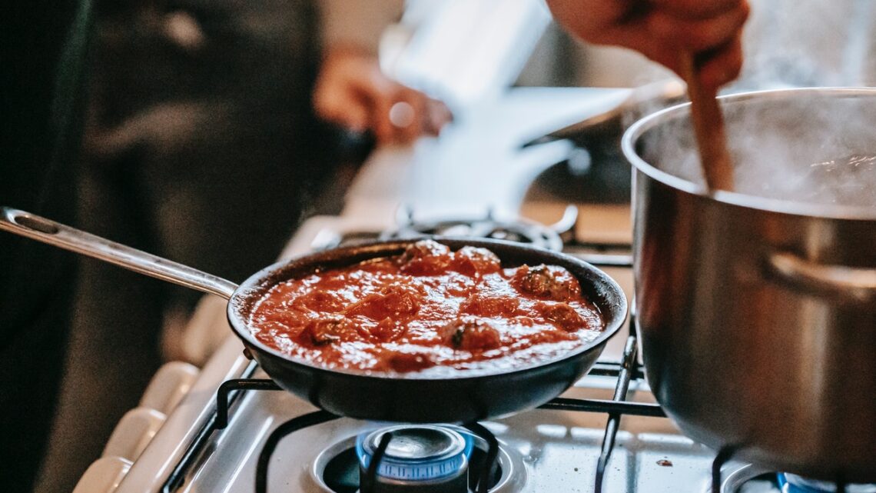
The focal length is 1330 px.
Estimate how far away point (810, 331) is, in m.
0.67
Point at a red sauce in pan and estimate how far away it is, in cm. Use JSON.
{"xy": [427, 314], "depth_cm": 84.1}
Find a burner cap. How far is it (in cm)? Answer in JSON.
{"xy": [417, 453], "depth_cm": 79.3}
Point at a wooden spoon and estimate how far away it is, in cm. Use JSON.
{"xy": [708, 128], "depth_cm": 76.6}
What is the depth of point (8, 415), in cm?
104.5
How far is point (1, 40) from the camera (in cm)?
94.1
